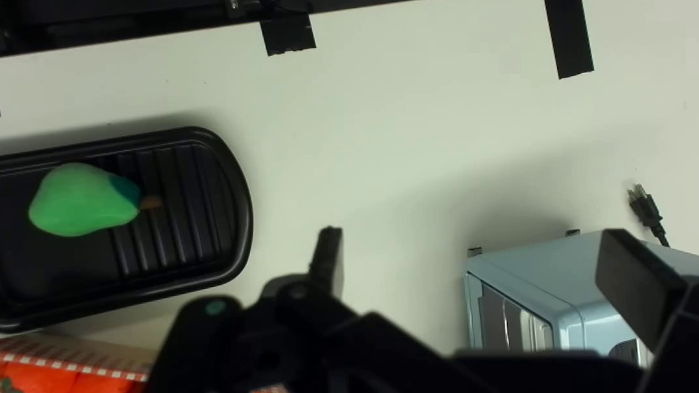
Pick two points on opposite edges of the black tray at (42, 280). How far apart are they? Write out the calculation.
Real size ≈ 15.1 cm
Edges: (88, 143), (114, 308)
Size in the image = √((114 − 88)² + (308 − 143)²) = 167 px
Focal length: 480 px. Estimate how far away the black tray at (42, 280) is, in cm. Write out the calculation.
Depth = focal length × real size / size in the image = 480 × 15.1 / 167 = 43.4 cm
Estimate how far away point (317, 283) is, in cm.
12.2
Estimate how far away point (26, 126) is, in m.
0.423
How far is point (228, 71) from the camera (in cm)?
46.3
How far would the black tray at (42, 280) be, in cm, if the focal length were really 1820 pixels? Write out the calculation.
Depth = focal length × real size / size in the image = 1820 × 15.1 / 167 = 164.6 cm
